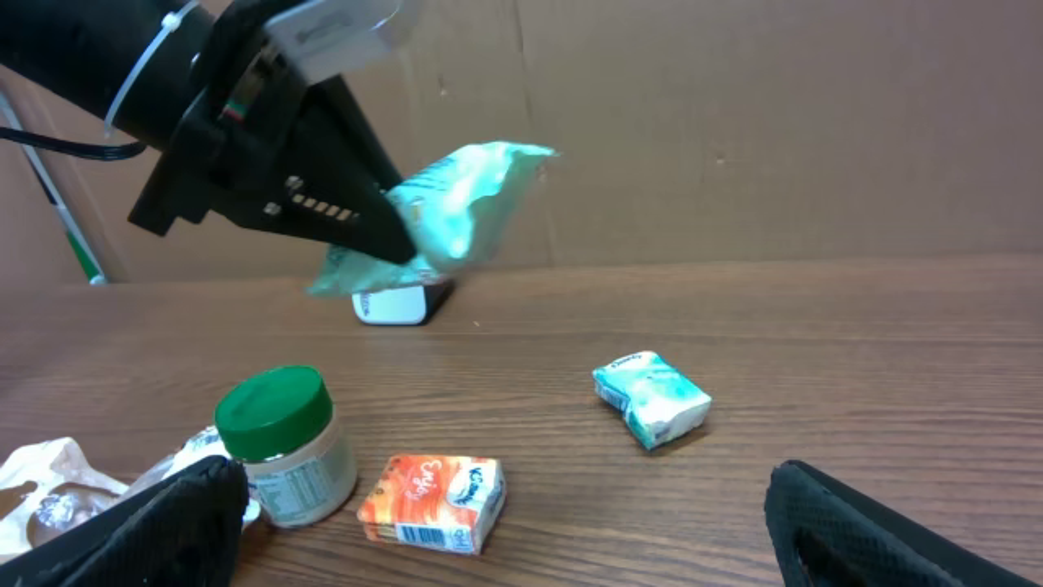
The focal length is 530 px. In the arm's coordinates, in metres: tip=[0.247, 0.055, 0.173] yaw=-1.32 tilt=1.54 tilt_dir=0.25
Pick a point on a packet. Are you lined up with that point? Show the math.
Packet: at (660, 401)
Going straight down, the gripper lands: below the picture
Offset right in the picture ≈ 0.071 m
Offset up in the picture ≈ 0.210 m
Picture right, in the arm's axes = (cos(yaw), sin(yaw)) = (cos(-1.32), sin(-1.32)) = (0.248, -0.969)
Picture up, in the arm's axes = (-sin(yaw), cos(yaw)) = (0.969, 0.248)
Move = offset right * picture right + offset up * picture up = 0.071 * (0.248, -0.969) + 0.210 * (0.969, 0.248) = (0.221, -0.017) m
Target = tip + move = (0.247, 0.055) + (0.221, -0.017) = (0.468, 0.038) m
Distance to move = sqrt(0.221^2 + (-0.017)^2) = 0.222 m
Lined up (within 0.02 m)? 0.222 >= 0.02, so no
